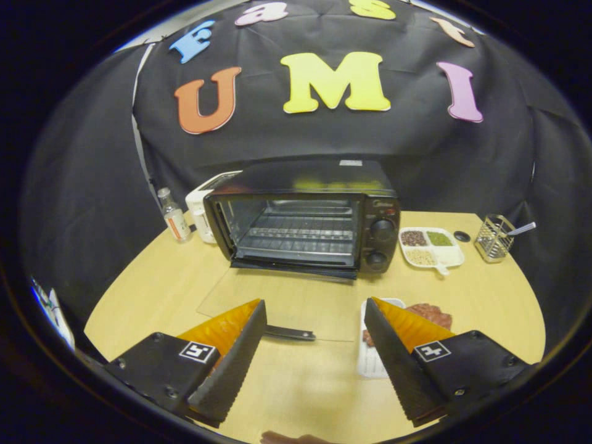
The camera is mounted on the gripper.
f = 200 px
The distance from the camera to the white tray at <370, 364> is 19.0 centimetres.
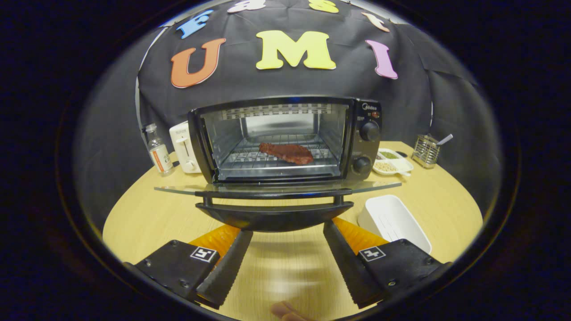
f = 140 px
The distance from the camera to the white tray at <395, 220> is 16.5 centimetres.
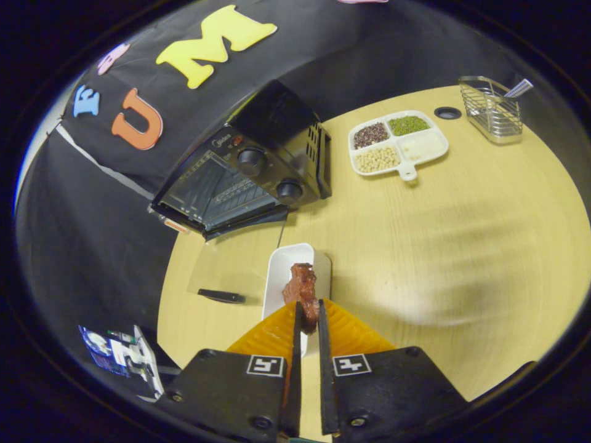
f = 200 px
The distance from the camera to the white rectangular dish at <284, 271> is 24.9 centimetres.
